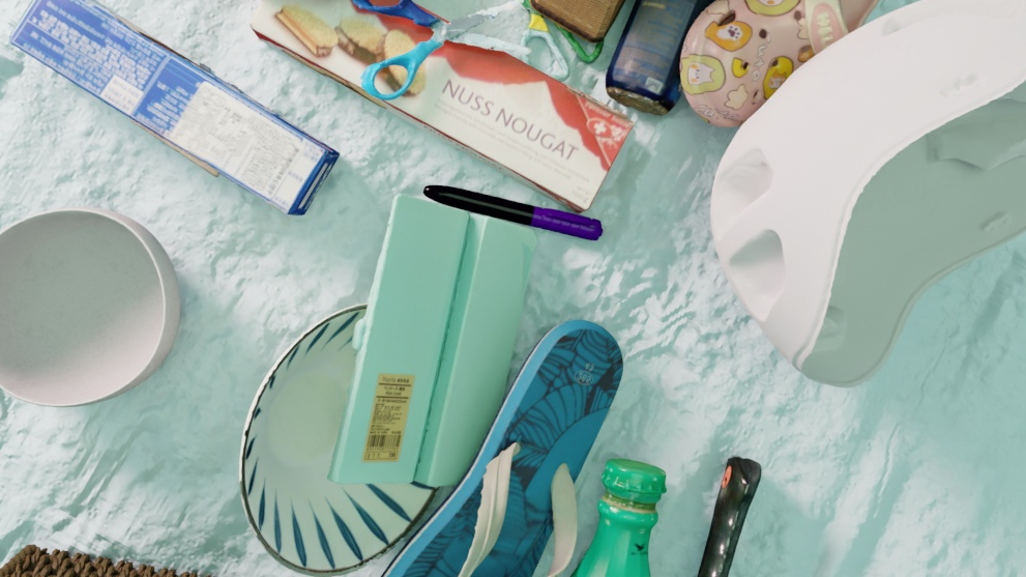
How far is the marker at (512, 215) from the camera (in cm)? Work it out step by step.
Opposite edges: (423, 190), (602, 232)
Real size parallel to the image plane ≈ 13.4 cm
Size in the image = sqrt((602 - 423)^2 + (232 - 190)^2) = 184 px
Focal length ≈ 950 px
Distance = focal length * real size / size in the image = 950 * 13.4 / 184 = 69.2 cm
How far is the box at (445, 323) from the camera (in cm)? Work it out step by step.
Opposite edges: (458, 208), (405, 483)
Real size parallel to the image plane ≈ 18.8 cm
Size in the image = sqrt((458 - 405)^2 + (483 - 208)^2) = 280 px
Distance = focal length * real size / size in the image = 950 * 18.8 / 280 = 63.8 cm
